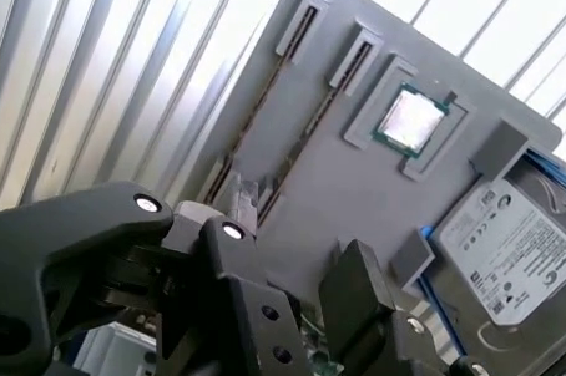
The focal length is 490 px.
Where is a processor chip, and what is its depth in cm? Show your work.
Location: (412, 118)
Endpoints: (394, 148), (426, 97)
Size in pixels = √((426 - 394)² + (148 - 97)²) = 60 px
Actual size ≈ 3.6 cm
Depth = focal length · actual size / size in pixels = 490 · 3.6 / 60 = 29.4 cm
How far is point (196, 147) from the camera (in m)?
0.33
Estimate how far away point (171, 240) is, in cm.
10.9
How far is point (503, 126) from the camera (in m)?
0.32
